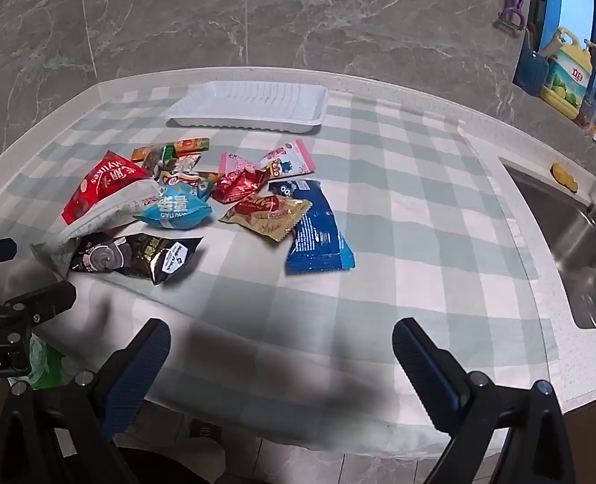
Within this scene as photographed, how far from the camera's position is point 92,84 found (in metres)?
0.52

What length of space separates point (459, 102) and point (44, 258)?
75.4 centimetres

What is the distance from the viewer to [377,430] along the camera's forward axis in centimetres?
15.4

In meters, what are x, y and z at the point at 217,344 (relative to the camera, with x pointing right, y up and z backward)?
(-0.058, -0.075, -0.184)

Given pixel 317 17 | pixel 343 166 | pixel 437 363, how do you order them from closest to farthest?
pixel 437 363, pixel 343 166, pixel 317 17

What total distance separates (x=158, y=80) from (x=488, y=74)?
0.78 meters

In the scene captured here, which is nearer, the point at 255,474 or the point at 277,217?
the point at 277,217

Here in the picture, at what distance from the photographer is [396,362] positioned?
193 millimetres

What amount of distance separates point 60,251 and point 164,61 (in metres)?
0.56

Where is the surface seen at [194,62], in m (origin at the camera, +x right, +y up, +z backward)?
(-0.235, 0.422, -0.507)

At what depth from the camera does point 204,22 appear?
0.43 m

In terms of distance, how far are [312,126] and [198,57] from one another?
0.37 meters

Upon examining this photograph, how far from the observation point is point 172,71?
516 mm

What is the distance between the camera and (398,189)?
334 mm

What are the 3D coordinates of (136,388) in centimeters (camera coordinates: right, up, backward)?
(-5.3, -4.9, -7.0)

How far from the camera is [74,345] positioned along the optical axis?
0.555ft

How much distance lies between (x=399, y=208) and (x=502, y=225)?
171mm

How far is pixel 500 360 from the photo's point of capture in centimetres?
18.9

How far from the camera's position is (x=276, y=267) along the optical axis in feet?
0.80

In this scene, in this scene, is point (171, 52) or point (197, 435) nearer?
point (171, 52)

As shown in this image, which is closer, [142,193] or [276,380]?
[276,380]

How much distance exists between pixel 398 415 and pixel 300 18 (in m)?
0.63

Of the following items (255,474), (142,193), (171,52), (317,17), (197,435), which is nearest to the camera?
(142,193)
